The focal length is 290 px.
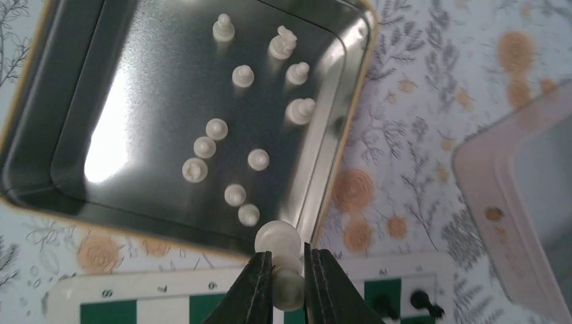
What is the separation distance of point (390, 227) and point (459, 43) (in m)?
0.185

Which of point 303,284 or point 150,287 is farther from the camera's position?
point 150,287

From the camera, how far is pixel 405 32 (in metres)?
0.258

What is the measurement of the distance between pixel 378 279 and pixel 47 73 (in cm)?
28.2

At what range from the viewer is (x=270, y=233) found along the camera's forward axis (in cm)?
11.8

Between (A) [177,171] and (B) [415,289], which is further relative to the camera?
(B) [415,289]

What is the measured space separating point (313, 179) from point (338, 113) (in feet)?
0.176

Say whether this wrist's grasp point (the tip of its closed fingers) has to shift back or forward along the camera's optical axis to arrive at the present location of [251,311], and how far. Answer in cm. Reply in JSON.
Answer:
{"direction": "back", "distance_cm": 3.5}

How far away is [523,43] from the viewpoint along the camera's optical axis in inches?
11.34

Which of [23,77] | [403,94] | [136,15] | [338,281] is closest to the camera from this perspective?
[338,281]

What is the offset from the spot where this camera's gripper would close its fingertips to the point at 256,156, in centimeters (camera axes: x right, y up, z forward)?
(-2.5, 4.0, 12.7)

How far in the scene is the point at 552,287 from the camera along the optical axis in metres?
0.235

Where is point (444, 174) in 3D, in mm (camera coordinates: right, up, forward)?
(148, -9, 271)

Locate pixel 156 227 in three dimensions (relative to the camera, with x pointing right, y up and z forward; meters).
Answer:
(-0.086, -0.041, 0.189)

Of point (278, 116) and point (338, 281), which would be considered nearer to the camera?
point (338, 281)

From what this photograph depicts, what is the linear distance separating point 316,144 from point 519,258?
0.676 ft

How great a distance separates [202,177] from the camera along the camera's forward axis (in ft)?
0.707

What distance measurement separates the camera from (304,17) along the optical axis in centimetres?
22.7

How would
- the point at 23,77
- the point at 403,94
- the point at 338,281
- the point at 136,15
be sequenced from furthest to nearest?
1. the point at 403,94
2. the point at 136,15
3. the point at 23,77
4. the point at 338,281

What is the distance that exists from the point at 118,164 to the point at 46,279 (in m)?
0.093

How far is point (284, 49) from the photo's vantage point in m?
0.216

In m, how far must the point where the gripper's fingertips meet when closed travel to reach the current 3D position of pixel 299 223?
0.133

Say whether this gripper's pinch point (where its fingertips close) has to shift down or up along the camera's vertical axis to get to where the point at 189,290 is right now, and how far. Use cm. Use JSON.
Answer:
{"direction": "down", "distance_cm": 6.3}

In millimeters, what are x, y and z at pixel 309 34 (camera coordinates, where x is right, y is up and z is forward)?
(18, 105, 233)

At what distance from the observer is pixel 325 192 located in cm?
19.9

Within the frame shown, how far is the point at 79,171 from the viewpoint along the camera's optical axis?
199mm

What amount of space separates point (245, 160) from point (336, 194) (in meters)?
0.082
